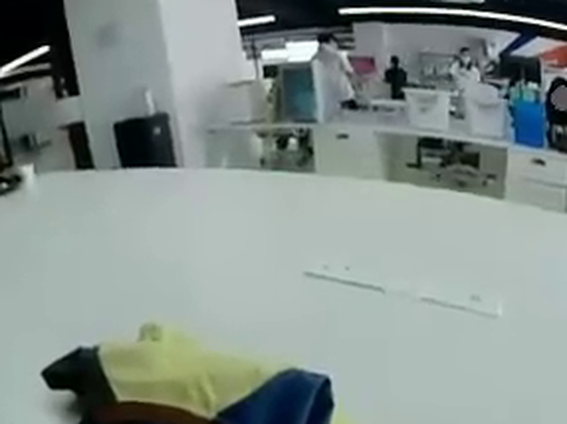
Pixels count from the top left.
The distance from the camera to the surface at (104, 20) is 2.92 m.
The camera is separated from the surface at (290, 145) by 4.65 m.
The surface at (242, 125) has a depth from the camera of 2.72 m.
